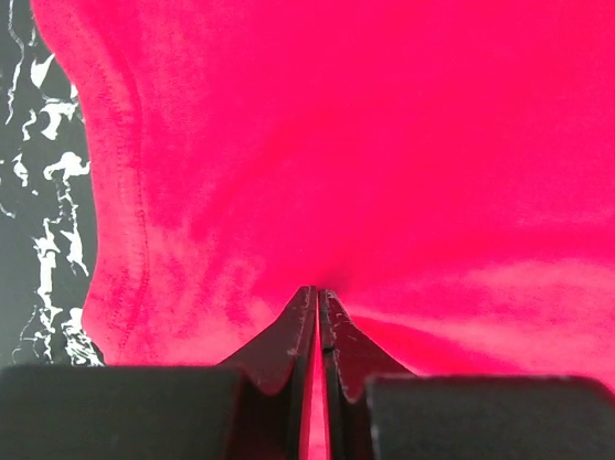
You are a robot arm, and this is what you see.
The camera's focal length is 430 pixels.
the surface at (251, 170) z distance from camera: 149 mm
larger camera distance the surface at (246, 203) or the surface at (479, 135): the surface at (246, 203)
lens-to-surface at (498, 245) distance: 135 mm
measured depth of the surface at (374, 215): 141 mm
